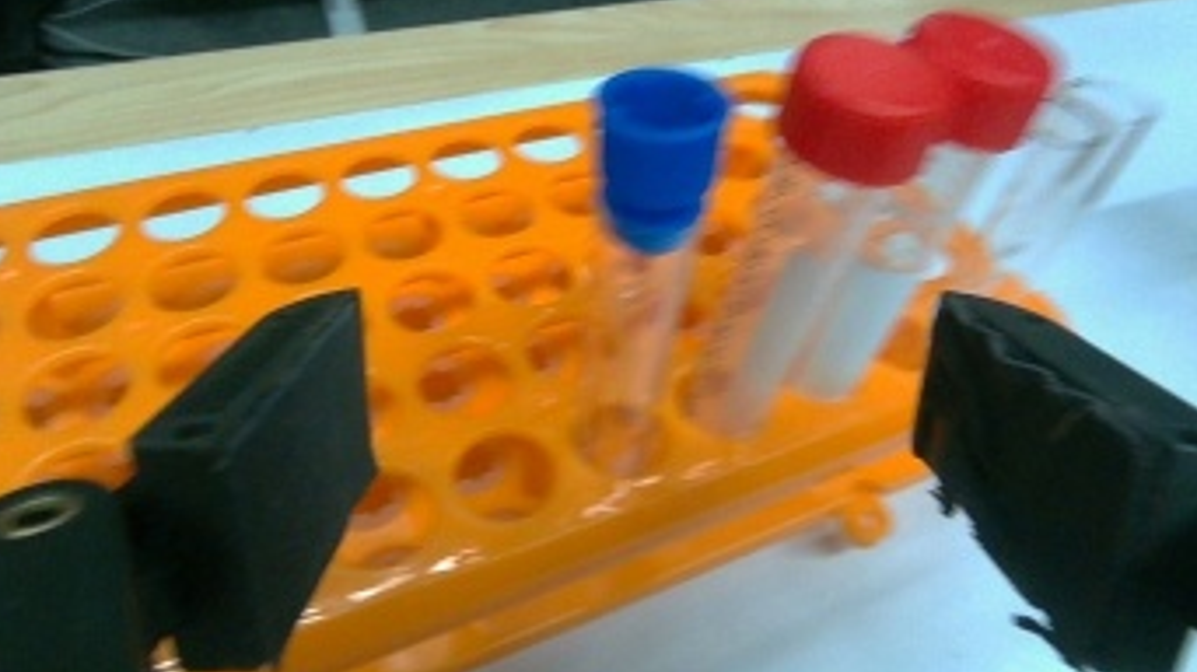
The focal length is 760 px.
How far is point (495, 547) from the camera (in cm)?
12.6
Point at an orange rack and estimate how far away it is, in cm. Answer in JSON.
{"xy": [36, 313], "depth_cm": 15.3}
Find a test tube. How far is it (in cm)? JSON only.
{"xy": [866, 110], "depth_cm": 9.0}
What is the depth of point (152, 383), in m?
0.142
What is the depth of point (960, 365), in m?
0.085
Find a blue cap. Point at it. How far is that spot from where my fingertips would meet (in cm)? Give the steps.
Where the fingertips would meet: pixel (638, 363), depth ~ 11.4 cm
Blue cap: pixel (663, 110), depth ~ 9.2 cm
Forward = object depth - fingertip depth = 9.2 - 11.4 = -2.2 cm
Right of the fingertips ~ 0.1 cm
Down from the fingertips ~ -3.2 cm
Total distance = sqrt(forward**2 + right**2 + down**2) = sqrt((-2.2)**2 + 0.1**2 + (-3.2)**2) = 3.9 cm
